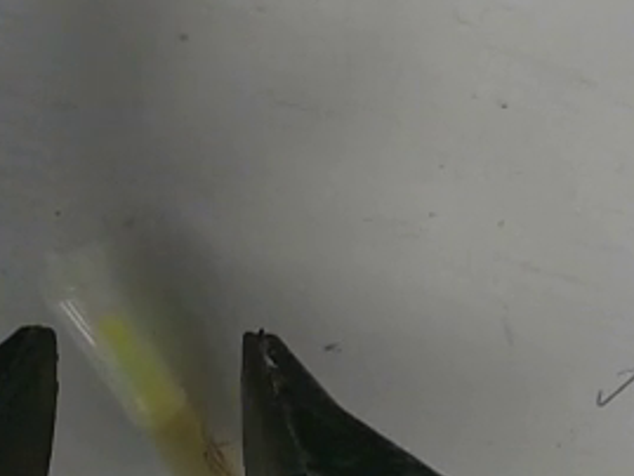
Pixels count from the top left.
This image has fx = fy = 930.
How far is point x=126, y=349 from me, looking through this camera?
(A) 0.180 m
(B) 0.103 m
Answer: A
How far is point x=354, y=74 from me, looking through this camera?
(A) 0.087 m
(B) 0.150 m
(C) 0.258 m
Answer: B
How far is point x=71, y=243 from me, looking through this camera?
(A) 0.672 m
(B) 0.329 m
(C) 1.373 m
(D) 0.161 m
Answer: D
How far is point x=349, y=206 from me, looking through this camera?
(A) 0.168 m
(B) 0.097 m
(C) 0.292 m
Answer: A
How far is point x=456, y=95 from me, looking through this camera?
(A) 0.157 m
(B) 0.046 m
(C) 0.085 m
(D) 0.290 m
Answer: A
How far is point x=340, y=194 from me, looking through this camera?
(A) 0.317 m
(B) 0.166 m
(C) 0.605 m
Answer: B
